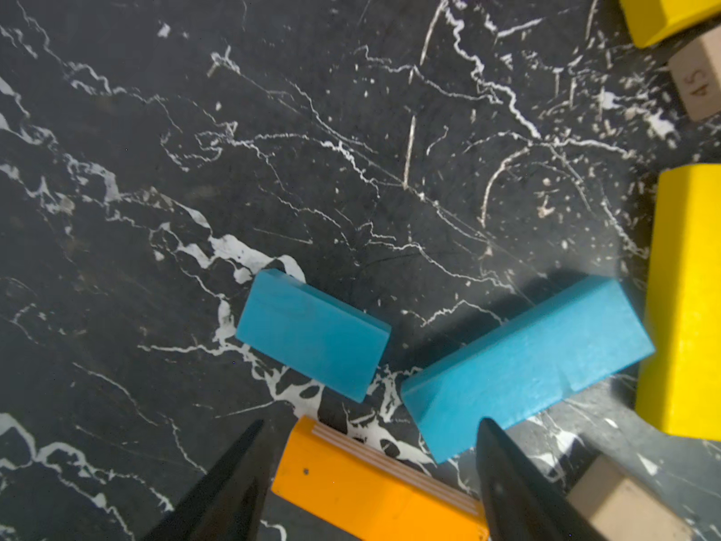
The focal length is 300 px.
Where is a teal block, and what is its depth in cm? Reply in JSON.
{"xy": [296, 323], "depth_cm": 12.4}
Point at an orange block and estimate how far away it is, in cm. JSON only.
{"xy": [362, 491], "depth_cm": 12.2}
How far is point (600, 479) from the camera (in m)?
0.120
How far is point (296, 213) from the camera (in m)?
0.136
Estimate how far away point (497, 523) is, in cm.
8.3
